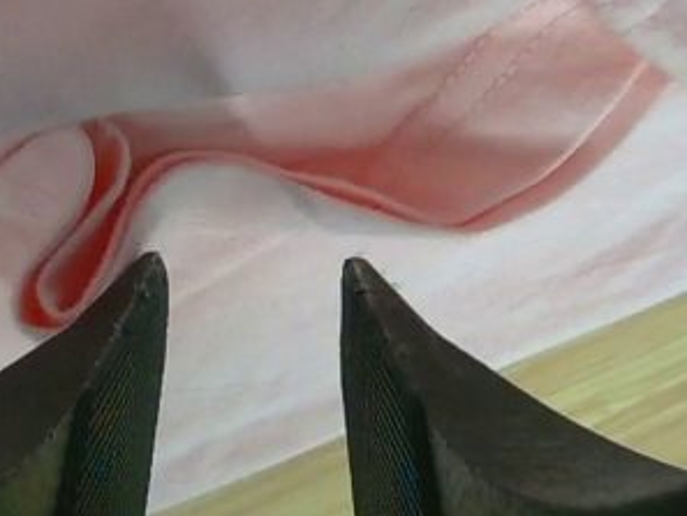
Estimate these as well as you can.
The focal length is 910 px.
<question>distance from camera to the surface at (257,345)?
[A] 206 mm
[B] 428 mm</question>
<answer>A</answer>
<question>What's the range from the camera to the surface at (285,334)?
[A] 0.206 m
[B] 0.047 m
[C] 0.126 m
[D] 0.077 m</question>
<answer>A</answer>
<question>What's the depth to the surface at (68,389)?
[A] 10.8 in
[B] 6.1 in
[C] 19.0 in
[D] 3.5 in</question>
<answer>D</answer>
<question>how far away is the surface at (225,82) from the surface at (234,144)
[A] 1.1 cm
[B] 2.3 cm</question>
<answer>B</answer>
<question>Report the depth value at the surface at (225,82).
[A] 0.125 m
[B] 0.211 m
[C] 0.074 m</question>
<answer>A</answer>
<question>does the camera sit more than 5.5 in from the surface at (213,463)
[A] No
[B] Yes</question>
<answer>B</answer>
